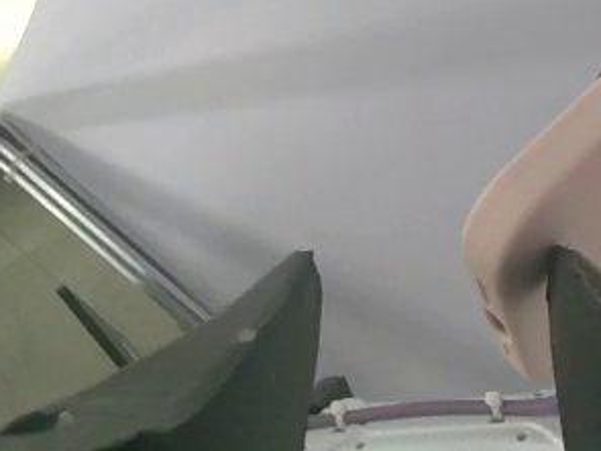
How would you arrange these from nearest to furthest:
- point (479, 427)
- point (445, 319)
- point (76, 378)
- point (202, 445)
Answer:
point (202, 445) → point (479, 427) → point (445, 319) → point (76, 378)

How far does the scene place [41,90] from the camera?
0.91m

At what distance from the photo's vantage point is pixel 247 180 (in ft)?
2.70

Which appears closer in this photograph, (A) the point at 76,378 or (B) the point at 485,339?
(B) the point at 485,339

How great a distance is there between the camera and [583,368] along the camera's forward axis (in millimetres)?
107

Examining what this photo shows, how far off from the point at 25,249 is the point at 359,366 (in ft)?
8.66

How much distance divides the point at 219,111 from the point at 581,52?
1.191 ft

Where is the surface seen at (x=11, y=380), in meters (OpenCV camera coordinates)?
(-0.964, 0.514, 2.929)

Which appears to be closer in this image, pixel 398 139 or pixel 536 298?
pixel 536 298

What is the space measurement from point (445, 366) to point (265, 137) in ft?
0.95

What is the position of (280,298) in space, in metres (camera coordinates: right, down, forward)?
(-0.003, 0.010, 0.118)

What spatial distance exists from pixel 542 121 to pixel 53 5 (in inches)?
20.26

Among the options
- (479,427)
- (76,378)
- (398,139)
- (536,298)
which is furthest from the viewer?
(76,378)

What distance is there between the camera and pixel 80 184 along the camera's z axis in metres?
0.94

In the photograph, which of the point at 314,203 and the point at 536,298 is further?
the point at 314,203

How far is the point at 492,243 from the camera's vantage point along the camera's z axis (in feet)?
0.44

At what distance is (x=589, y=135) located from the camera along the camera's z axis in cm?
12.9

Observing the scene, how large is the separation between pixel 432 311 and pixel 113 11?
1.417ft

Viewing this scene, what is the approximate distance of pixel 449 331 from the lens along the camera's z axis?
0.78m

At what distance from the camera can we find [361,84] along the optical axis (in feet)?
2.33

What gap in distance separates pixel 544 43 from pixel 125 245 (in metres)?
0.52

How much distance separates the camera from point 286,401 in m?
0.12

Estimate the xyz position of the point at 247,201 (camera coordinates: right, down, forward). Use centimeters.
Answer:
(-5.2, -2.8, 83.2)
